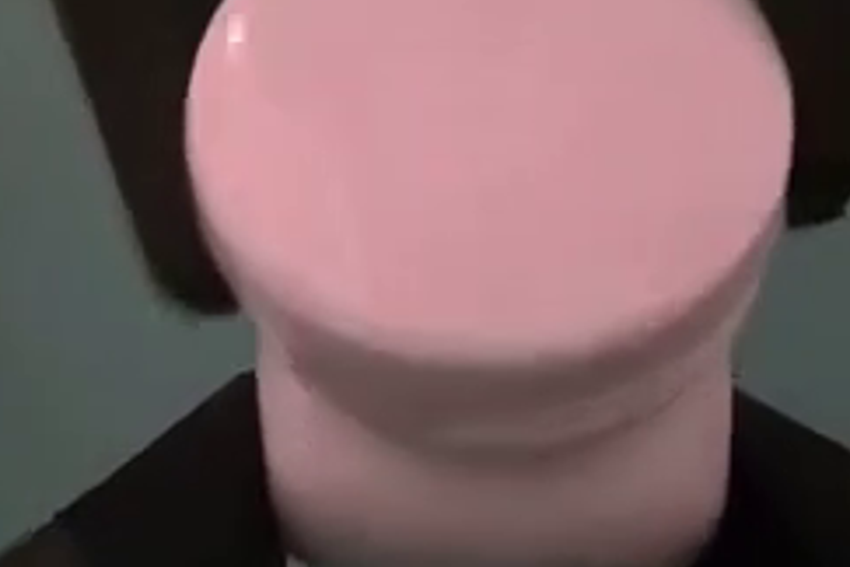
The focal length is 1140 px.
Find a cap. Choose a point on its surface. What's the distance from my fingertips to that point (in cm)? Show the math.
Where the fingertips would meet: at (482, 432), depth: about 11.0 cm
Cap: at (491, 120), depth: about 6.9 cm
Forward = object depth - fingertip depth = 6.9 - 11.0 = -4.1 cm
Right of the fingertips: about -0.3 cm
Down from the fingertips: about -2.6 cm
Distance = sqrt(forward^2 + right^2 + down^2) = sqrt((-4.1)^2 + (-0.3)^2 + (-2.6)^2) = 4.9 cm
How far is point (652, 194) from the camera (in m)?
0.07
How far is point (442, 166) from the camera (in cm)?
6.8
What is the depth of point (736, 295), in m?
0.07
